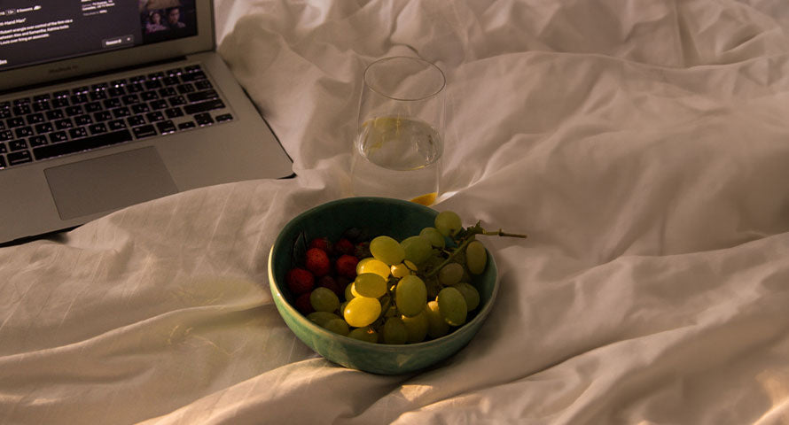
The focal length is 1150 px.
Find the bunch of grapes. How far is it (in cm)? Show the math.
Position in the image: (394, 283)
Edge pixels: (296, 299), (523, 235)
Apparent size = √((523 - 296)² + (299 - 235)²) = 236 px
Real size ≈ 17.7 cm
Distance = focal length · real size / apparent size = 1150 · 17.7 / 236 = 86.2 cm
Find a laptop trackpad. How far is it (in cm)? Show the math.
Position in the image: (108, 181)
Edge pixels: (53, 192), (168, 173)
Apparent size = √((168 - 53)² + (192 - 173)²) = 117 px
Real size ≈ 10.2 cm
Distance = focal length · real size / apparent size = 1150 · 10.2 / 117 = 100.3 cm
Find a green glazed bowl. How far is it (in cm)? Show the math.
Position in the image: (375, 224)
Edge pixels: (288, 222), (456, 351)
Apparent size = √((456 - 288)² + (351 - 222)²) = 212 px
Real size ≈ 16.3 cm
Distance = focal length · real size / apparent size = 1150 · 16.3 / 212 = 88.4 cm
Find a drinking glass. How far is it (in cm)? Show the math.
Position in the image: (399, 131)
Edge pixels: (394, 197), (406, 57)
Apparent size = √((406 - 394)² + (197 - 57)²) = 141 px
Real size ≈ 11.9 cm
Distance = focal length · real size / apparent size = 1150 · 11.9 / 141 = 97.1 cm
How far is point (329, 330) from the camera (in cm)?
83.2
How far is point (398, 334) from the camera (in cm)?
83.1
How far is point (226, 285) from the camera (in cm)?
90.1
